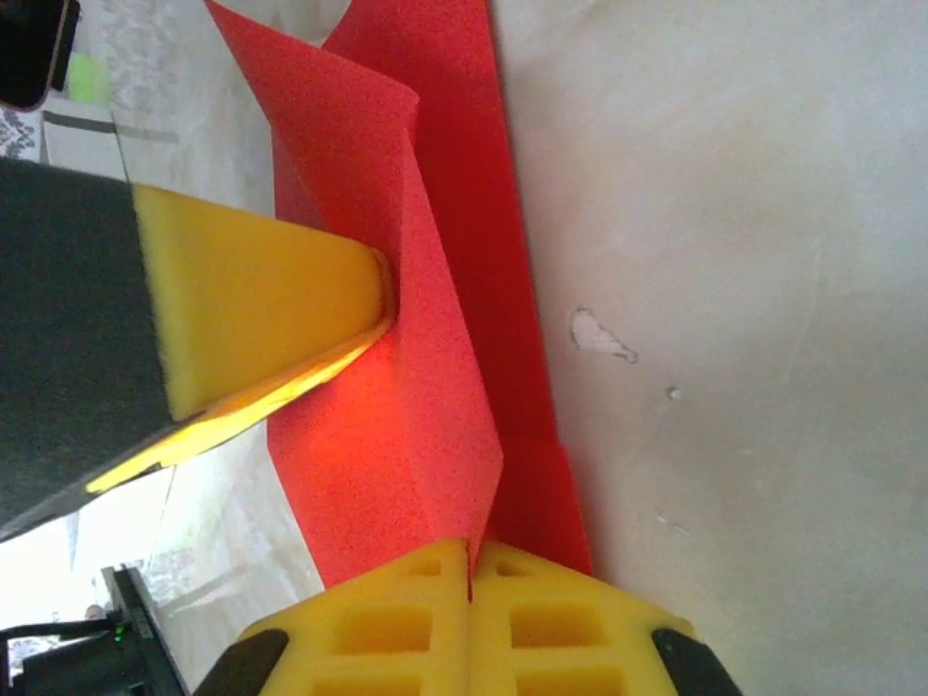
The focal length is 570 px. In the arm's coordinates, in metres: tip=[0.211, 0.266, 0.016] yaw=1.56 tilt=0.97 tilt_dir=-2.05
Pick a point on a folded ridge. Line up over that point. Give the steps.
Folded ridge: at (435, 319)
Spot straight below the gripper: (506, 556)
Offset right in the image ~ -0.009 m
Offset up in the image ~ 0.041 m
Image right, in the arm's axes = (cos(yaw), sin(yaw)) = (cos(1.56), sin(1.56)) = (0.011, 1.000)
Image up, in the arm's axes = (-sin(yaw), cos(yaw)) = (-1.000, 0.011)
Move = offset right * image right + offset up * image up = -0.009 * (0.011, 1.000) + 0.041 * (-1.000, 0.011) = (-0.041, -0.009) m
New position = tip + move = (0.211, 0.266) + (-0.041, -0.009) = (0.170, 0.257) m
Distance to move = sqrt((-0.041)**2 + (-0.009)**2) = 0.042 m
Lined up before the move (within 0.02 m)? 0.042 >= 0.02, so no
